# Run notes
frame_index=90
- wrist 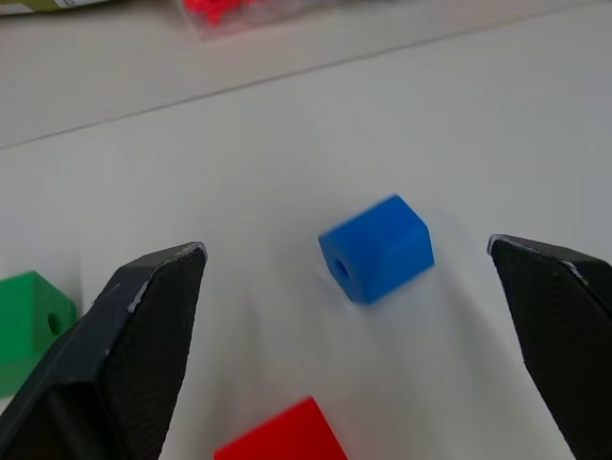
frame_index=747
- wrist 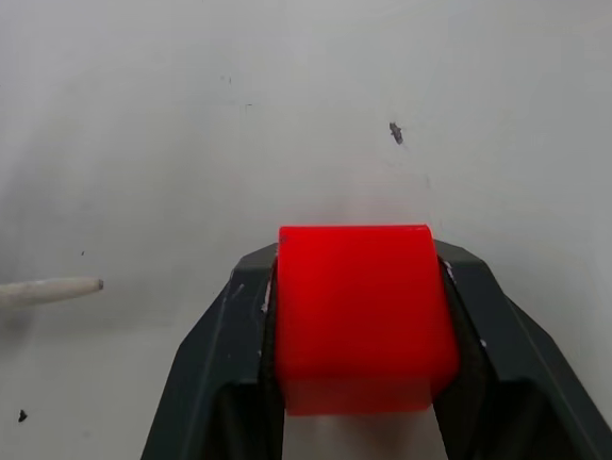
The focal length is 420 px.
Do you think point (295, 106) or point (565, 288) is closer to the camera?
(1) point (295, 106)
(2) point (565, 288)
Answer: 2
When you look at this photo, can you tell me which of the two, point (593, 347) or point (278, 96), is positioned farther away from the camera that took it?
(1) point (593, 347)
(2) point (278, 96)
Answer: 2
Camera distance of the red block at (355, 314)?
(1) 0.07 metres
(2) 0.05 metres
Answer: 1
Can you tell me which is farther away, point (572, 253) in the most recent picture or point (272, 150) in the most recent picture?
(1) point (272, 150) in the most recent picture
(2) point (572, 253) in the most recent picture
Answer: 1
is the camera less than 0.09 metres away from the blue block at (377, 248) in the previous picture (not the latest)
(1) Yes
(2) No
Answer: 2
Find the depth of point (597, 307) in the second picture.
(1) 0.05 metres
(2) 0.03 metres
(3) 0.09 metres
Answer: 3
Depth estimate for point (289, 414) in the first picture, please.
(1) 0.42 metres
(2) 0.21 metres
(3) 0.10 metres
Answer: 3
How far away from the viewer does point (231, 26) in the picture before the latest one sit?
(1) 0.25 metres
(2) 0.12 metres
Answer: 1
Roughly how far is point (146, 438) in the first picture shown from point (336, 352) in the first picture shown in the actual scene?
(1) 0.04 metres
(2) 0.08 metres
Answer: 2
